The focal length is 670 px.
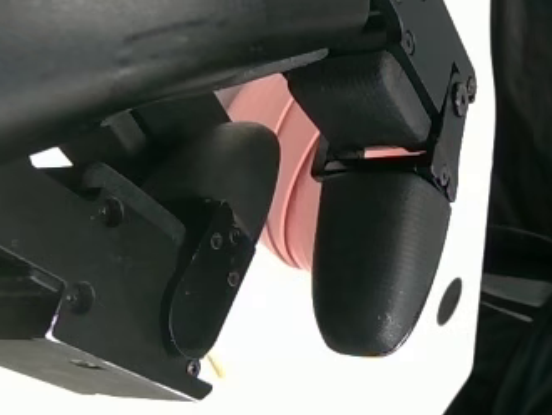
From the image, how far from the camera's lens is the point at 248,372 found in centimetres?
46.4

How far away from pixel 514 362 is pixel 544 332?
64mm

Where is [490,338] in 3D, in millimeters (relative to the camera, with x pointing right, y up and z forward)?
(331, -204, 990)

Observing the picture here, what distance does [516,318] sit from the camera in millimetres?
977

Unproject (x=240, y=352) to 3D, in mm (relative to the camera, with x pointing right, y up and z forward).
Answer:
(-22, -96, 448)

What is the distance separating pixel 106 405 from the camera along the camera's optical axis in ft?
1.204

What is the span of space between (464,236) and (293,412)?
0.295 metres

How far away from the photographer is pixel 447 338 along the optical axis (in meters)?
0.785

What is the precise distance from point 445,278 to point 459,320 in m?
0.114

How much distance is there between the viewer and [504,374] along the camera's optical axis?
95.9 centimetres

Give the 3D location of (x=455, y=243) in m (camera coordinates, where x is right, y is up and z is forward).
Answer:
(0.195, -0.039, 0.701)

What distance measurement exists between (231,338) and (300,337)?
0.277 ft

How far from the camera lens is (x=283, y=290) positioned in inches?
18.28

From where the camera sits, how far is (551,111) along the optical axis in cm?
95.3

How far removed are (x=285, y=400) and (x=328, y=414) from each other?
0.278 feet

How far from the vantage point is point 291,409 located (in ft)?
1.737

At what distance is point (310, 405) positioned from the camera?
554 millimetres
